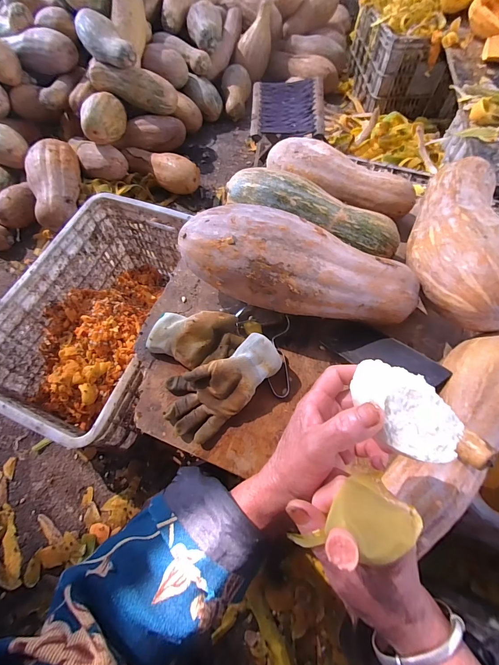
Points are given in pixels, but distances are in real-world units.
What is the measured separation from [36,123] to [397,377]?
1598mm

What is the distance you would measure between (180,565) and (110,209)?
2.563ft

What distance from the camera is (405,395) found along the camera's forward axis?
228 millimetres

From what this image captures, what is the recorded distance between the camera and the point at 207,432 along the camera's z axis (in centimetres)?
47.8

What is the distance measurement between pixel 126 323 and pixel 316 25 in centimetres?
169.9

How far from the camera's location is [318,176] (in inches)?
23.32

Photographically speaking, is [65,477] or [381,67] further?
[381,67]

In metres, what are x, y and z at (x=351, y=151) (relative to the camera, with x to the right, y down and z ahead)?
(0.341, -0.618, 1.052)

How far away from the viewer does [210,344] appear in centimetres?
51.4

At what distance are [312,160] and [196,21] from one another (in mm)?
1088

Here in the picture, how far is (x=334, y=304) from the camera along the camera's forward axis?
47.1 centimetres

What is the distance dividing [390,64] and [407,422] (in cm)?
138.0

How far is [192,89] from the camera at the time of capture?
118.5cm

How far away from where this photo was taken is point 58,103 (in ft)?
3.506

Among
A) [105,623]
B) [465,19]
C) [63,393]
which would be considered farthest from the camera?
[465,19]

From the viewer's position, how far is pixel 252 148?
48.27 inches

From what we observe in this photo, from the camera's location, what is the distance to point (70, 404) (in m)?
0.662

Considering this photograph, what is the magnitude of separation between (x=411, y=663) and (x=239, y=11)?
1952mm

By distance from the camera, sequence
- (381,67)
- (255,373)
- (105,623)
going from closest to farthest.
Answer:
(105,623), (255,373), (381,67)

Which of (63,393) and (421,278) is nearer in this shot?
(421,278)

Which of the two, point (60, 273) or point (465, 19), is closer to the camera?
point (60, 273)

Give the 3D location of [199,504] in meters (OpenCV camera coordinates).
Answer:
(-0.043, 0.142, 0.261)

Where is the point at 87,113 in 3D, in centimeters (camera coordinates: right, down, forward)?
(-52.0, -70.1, 92.4)
